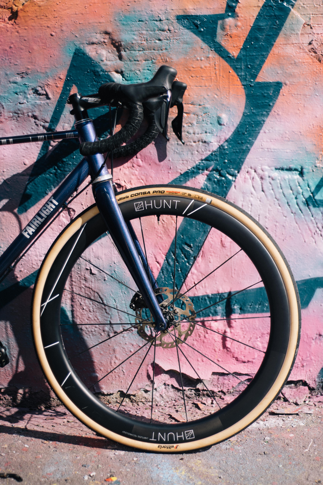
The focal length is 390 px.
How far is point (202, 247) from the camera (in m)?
1.16
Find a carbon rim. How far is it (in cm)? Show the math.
Location: (206, 422)
Edges: (44, 346), (290, 319)
Span in pixels = sqrt((290 - 44)^2 + (346 - 319)^2) = 247 px
Actual span ≈ 60.7 cm
Distance = focal length * actual span / span in pixels = 390 * 60.7 / 247 = 95.8 cm
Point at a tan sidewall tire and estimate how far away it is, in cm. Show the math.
Location: (280, 267)
Edges: (32, 317), (299, 325)
Span in pixels = sqrt((299 - 32)^2 + (325 - 317)^2) = 267 px
Actual span ≈ 65.3 cm
Distance = focal length * actual span / span in pixels = 390 * 65.3 / 267 = 95.4 cm
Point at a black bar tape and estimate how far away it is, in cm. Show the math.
Location: (119, 135)
Edges: (83, 155), (142, 112)
Span in pixels = sqrt((142 - 83)^2 + (155 - 112)^2) = 73 px
Actual span ≈ 17.1 cm
Distance = focal length * actual span / span in pixels = 390 * 17.1 / 73 = 91.4 cm
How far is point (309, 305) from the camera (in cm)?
119.1
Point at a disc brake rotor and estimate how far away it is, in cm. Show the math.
Location: (174, 319)
Edges: (143, 338), (191, 301)
Span in pixels = sqrt((191 - 143)^2 + (338 - 301)^2) = 61 px
Actual span ≈ 16.2 cm
Distance = focal length * actual span / span in pixels = 390 * 16.2 / 61 = 103.6 cm
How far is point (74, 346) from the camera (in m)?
1.20
